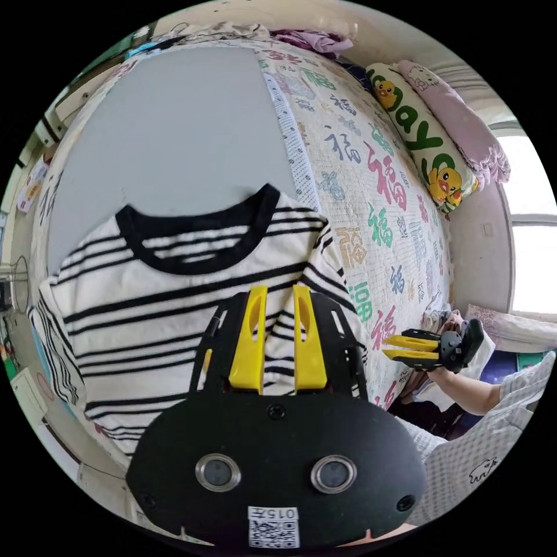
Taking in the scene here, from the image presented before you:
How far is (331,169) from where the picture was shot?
238 mm

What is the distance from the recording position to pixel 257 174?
7.30 inches

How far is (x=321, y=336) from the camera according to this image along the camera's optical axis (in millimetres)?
81

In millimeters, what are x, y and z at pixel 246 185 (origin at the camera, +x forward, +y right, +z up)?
(181, -42, 124)

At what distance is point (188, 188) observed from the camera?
156mm

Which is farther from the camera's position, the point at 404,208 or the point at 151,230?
the point at 404,208

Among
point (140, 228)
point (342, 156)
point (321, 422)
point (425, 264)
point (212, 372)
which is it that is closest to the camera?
point (321, 422)

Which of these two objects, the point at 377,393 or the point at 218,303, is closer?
the point at 218,303

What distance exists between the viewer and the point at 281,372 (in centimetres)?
20.2

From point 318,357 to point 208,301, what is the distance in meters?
0.139

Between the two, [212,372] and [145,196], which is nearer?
[212,372]

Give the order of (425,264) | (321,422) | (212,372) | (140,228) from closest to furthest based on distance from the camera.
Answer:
(321,422) → (212,372) → (140,228) → (425,264)

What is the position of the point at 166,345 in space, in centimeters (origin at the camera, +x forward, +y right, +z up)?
(15.2, -13.0, -6.9)

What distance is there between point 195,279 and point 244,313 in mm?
101

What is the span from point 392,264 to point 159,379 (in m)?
0.453

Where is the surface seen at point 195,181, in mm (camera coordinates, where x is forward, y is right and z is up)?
(158, -102, 123)

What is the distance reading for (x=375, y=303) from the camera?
28.4cm

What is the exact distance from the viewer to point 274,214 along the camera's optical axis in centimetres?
18.9

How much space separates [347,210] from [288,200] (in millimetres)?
123

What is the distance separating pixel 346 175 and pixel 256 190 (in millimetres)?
187

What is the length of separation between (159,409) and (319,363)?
23.4 cm

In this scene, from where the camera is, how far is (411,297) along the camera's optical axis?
350 mm

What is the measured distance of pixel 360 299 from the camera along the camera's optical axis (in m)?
0.267
